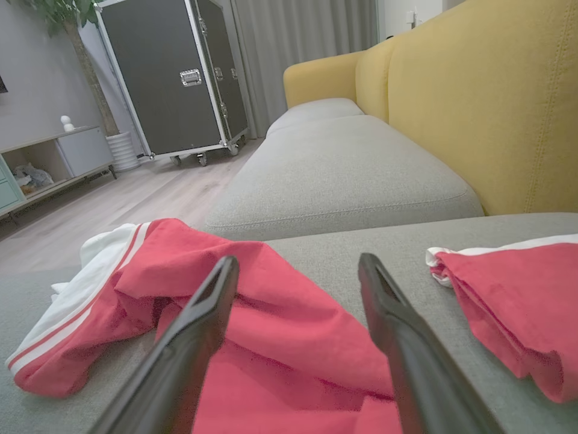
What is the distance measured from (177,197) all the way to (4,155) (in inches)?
53.08

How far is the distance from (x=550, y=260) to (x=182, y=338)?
0.886ft

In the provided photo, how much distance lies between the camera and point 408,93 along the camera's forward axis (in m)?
1.052

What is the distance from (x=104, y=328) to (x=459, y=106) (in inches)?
28.94

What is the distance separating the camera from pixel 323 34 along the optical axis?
3.084 m

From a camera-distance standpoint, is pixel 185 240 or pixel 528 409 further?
pixel 185 240

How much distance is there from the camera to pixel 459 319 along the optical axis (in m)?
0.214

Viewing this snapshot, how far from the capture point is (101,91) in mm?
2894

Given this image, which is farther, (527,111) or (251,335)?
(527,111)

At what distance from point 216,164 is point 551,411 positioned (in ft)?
8.618

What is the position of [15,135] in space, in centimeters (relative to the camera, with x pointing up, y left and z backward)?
(61.8, 208.2, -227.9)

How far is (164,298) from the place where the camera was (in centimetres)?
25.5

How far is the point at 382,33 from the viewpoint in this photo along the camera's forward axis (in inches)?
110.44

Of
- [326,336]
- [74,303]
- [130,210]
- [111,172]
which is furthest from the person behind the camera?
[111,172]

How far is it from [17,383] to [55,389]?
28 millimetres

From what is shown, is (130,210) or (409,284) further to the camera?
(130,210)

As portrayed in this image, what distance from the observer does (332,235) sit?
39.1cm

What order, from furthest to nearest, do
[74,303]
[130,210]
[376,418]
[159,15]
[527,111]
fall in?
[159,15], [130,210], [527,111], [74,303], [376,418]

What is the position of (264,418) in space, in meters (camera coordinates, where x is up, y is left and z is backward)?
(-0.109, 0.014, -0.151)

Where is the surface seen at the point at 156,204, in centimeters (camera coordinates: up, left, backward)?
(7.9, 83.2, -189.0)

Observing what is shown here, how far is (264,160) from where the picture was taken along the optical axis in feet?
2.851

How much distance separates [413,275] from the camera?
0.891 feet

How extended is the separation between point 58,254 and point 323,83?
216.3 centimetres
